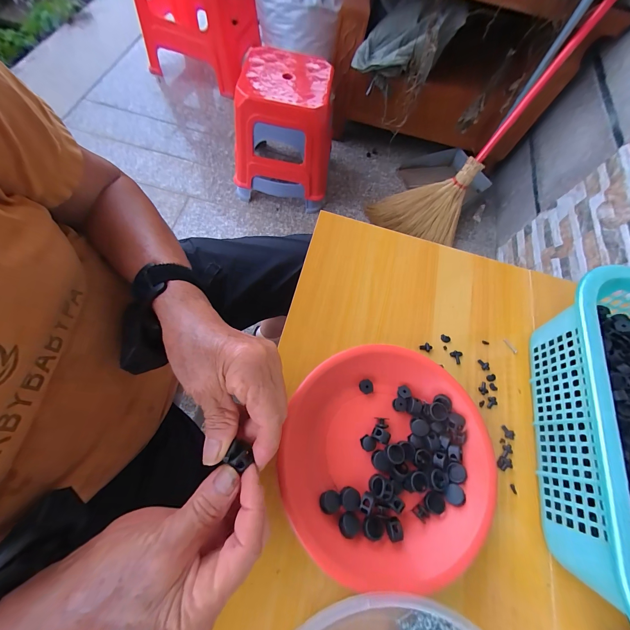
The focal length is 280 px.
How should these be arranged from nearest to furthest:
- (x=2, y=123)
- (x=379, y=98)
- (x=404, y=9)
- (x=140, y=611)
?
(x=140, y=611)
(x=2, y=123)
(x=404, y=9)
(x=379, y=98)

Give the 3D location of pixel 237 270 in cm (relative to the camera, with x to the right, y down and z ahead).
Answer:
(-10.9, -6.2, 39.0)

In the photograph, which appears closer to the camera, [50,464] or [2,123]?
[2,123]

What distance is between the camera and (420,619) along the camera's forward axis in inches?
8.57

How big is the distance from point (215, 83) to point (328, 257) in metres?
1.32

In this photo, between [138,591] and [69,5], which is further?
[69,5]

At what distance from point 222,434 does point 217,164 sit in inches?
42.71

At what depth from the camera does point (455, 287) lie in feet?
1.13

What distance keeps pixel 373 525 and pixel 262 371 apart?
0.18 m

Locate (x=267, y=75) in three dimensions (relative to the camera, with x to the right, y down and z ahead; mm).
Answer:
(-128, -650, 752)

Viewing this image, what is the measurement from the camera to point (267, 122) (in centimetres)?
74.3

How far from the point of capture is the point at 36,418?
20.9 centimetres

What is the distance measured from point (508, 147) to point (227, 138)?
1.11 metres

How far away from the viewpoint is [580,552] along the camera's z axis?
0.22 m

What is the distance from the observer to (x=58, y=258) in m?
0.21

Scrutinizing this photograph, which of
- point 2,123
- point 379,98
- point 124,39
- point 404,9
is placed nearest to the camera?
point 2,123

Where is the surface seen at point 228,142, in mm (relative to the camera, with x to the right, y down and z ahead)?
(-331, -656, 1055)

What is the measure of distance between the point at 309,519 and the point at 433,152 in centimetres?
130.6

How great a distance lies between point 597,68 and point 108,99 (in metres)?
1.62

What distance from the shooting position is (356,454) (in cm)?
27.6

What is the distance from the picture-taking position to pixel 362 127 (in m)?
1.07

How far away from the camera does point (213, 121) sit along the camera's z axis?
109.6 cm

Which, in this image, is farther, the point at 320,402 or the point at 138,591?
the point at 320,402
